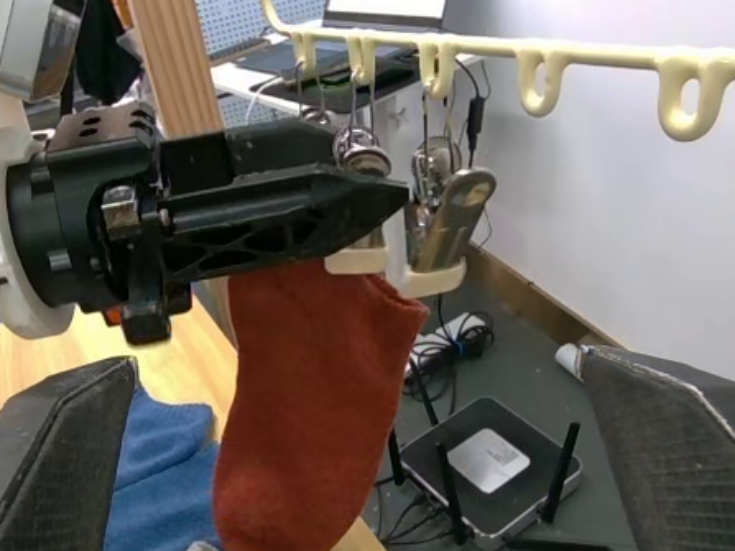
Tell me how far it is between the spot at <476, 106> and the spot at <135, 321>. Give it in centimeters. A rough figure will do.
roughly 109 cm
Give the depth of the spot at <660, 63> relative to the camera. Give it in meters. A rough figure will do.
roughly 0.13 m
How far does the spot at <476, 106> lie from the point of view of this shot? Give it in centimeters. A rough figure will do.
roughly 118 cm
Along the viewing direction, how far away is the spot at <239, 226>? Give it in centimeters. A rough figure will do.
roughly 18 cm
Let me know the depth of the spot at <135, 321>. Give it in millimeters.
roughly 168 mm
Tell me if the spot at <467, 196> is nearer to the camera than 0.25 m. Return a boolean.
true
